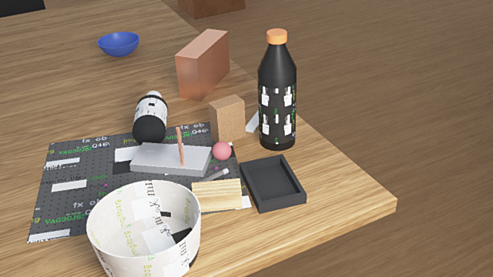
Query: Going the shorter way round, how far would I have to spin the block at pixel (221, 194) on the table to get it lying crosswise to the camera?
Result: Approx. 6°
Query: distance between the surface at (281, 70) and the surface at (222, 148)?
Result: Approx. 0.156 m
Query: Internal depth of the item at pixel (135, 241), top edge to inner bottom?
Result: Approx. 0.059 m
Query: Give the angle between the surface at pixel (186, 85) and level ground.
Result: Approx. 90°
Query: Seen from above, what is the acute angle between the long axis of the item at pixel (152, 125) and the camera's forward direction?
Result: Approx. 3°
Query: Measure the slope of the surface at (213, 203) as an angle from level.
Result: Approx. 90°
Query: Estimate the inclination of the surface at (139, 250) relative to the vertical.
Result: Approx. 90°
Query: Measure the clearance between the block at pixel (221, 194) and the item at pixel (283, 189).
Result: Approx. 0.013 m
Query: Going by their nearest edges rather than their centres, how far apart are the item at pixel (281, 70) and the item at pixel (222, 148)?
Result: Approx. 0.058 m
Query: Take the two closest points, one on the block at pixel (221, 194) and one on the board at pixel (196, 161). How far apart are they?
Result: Approx. 0.049 m
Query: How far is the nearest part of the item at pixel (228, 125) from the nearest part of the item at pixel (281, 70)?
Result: Approx. 0.025 m
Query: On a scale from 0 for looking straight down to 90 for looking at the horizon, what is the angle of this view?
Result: Approx. 56°
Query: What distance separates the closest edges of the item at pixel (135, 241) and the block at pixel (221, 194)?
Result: Approx. 0.020 m
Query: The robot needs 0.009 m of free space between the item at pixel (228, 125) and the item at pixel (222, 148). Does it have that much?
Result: Yes
